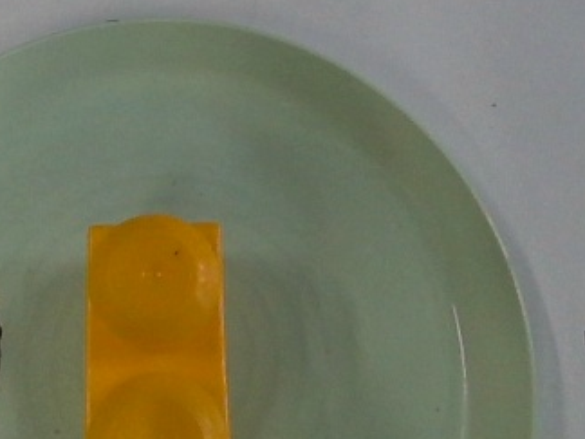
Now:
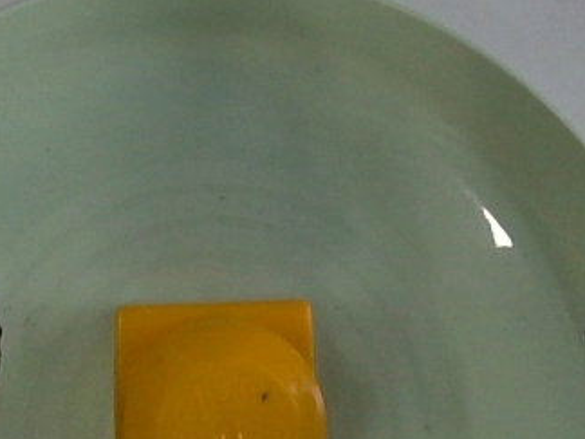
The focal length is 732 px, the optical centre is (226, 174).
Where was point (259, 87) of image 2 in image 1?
[202, 106]
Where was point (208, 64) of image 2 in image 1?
[165, 90]
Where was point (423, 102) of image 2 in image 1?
[319, 112]
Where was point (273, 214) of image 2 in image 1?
[212, 197]
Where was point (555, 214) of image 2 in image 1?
[418, 191]
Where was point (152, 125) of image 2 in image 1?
[124, 134]
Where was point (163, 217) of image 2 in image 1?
[130, 199]
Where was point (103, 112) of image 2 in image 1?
[88, 125]
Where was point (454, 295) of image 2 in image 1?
[348, 255]
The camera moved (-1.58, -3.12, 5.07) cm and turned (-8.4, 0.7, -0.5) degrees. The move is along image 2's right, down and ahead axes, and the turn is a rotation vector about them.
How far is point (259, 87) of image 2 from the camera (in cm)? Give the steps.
In image 1: (202, 106)
Lens distortion: small
With the camera's turn undone = (202, 106) rotated by (8.4, -0.7, 0.5) degrees = (193, -5)
Disparity in y = -5 - 87 = -92 px
Pixels from centre = -5 - 174 = -179 px
Depth = (focal length * move down - pixels from centre * move ahead) / disparity = (732 * (-3.12) - (-179) * 5.07) / (-92) = (-2283.84 - (-907.53)) / (-92) = -1376.31 / (-92) = 15.0 cm
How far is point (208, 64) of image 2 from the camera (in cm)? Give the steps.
In image 1: (165, 90)
Lens distortion: small
With the camera's turn undone = (165, 90) rotated by (8.4, -0.7, 0.5) degrees = (155, -22)
Disparity in y = -22 - 64 = -86 px
Pixels from centre = -22 - 174 = -196 px
Depth = (focal length * move down - pixels from centre * move ahead) / disparity = (732 * (-3.12) - (-196) * 5.07) / (-86) = (-2283.84 - (-993.72)) / (-86) = -1290.12 / (-86) = 15.0 cm
